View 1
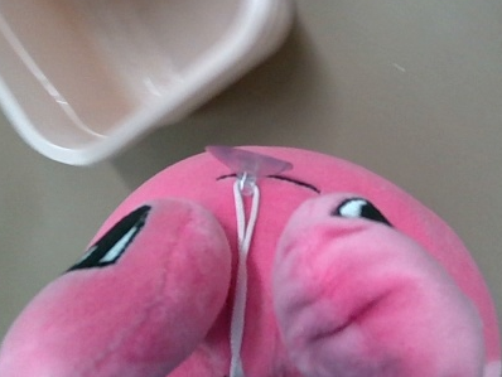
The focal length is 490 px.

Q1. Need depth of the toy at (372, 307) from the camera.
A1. 10.6 cm

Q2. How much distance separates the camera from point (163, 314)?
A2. 11.8 cm

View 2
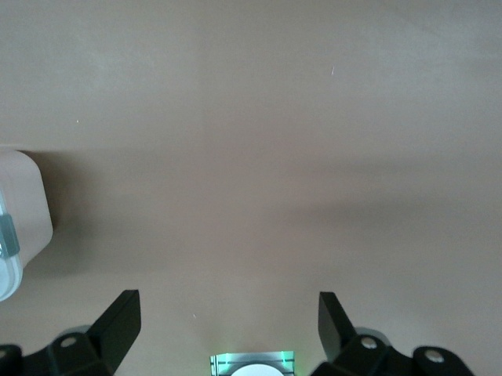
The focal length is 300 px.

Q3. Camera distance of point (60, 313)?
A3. 64.8 cm

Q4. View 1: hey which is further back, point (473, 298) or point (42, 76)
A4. point (42, 76)

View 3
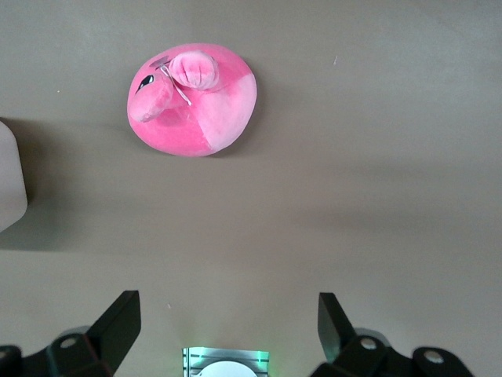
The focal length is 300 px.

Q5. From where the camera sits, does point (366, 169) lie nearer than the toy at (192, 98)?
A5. no

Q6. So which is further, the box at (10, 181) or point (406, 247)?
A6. point (406, 247)

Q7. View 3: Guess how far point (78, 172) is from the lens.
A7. 54.8 cm

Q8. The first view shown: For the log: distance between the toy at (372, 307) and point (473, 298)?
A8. 11.0 cm

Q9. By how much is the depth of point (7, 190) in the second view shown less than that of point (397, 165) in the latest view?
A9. 8.7 cm

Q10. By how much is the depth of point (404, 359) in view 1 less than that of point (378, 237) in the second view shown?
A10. 52.8 cm

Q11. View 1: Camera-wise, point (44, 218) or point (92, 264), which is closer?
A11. point (92, 264)

